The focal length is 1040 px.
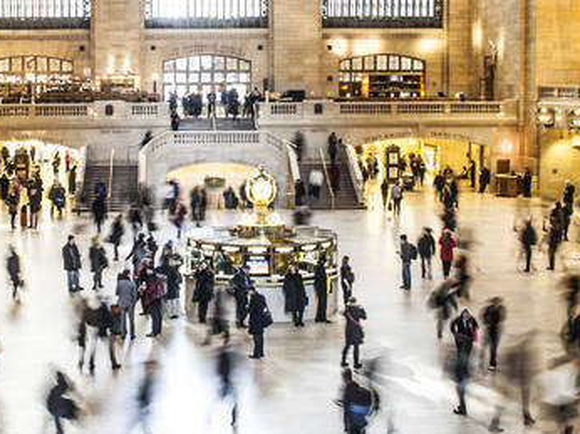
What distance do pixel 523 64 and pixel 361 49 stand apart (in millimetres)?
8834

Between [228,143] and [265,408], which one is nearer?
[265,408]

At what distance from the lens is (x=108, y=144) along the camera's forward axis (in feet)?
116

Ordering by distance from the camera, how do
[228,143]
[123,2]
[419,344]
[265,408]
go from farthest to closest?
[123,2]
[228,143]
[419,344]
[265,408]

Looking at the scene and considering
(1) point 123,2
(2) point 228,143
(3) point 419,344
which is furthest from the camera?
(1) point 123,2

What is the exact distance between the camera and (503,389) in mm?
13597

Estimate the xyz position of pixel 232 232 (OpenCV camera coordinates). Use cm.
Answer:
(-101, 26, 1804)

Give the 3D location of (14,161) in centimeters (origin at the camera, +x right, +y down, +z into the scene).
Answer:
(-1060, -211, 3916)

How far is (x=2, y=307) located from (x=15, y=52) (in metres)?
27.2

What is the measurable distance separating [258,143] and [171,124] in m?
3.36

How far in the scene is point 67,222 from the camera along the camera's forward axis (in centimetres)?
2839

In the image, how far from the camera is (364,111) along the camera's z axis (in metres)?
36.6

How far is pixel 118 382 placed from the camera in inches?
534

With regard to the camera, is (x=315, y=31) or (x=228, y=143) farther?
(x=315, y=31)

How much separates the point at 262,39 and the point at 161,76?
455 cm

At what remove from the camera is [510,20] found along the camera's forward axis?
125ft

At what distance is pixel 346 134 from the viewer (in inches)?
1427

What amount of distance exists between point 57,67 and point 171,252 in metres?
27.6

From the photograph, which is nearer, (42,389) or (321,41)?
(42,389)

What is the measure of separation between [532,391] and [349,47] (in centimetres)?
3203

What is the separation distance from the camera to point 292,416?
12.5 meters

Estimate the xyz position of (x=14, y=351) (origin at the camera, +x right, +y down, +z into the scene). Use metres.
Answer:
(-4.05, 1.98, 15.08)

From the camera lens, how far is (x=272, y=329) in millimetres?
16698
